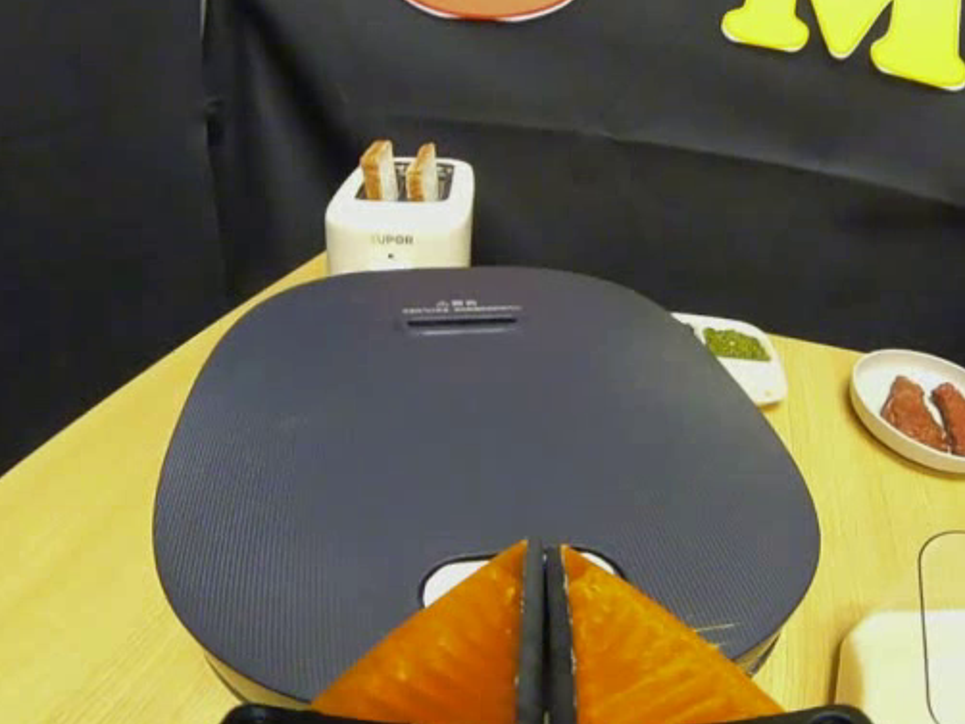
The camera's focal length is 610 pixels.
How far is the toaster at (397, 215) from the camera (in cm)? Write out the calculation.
True span: about 11.9 cm
Opposite edges: (325, 220), (471, 210)
Span in pixels = sqrt((471 - 325)^2 + (220 - 210)^2) = 146 px
Distance from the camera = focal length * true span / span in pixels = 610 * 11.9 / 146 = 49.7 cm
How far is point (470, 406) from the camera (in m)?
0.215
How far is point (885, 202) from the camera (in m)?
0.679
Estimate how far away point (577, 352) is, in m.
0.248
